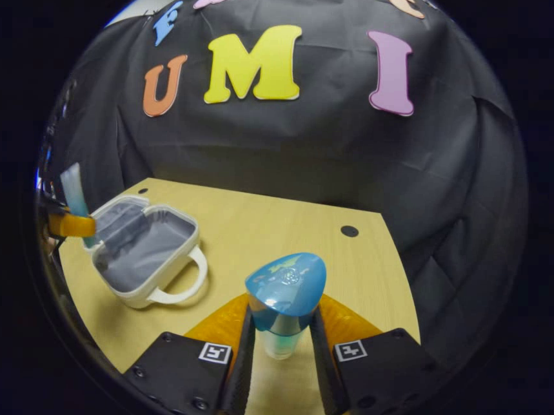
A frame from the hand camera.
[request] which one is more distant the small translucent bottle @ [280, 307] or the surface at [250, 221]
[reply] surface at [250, 221]
[request] Is it the surface at [304, 67] or the surface at [202, 336] that's farther from the camera?
[reply] surface at [304, 67]
[request] Between the surface at [171, 243] and the small translucent bottle @ [280, 307], what's the distance, in meters? A rough figure will do. Leave out the unit.
[reply] 0.45
[request] distance camera the surface at [171, 243]
Give it in meters. A rough figure will do. Leave out the unit.
[reply] 0.45
[request] Tell me if the surface at [359, 98] is beyond 0.3m from the camera. Reply YES or NO.
[reply] YES
[request] Not the pixel distance, the real one: how far is the surface at [202, 336] from the surface at [250, 221], in meters? A rough figure will do. Leave out the unit.
[reply] 0.53
[request] i need the depth for the surface at [236, 136]
Give it in meters. A rough figure will do. Leave out the unit.
[reply] 0.68
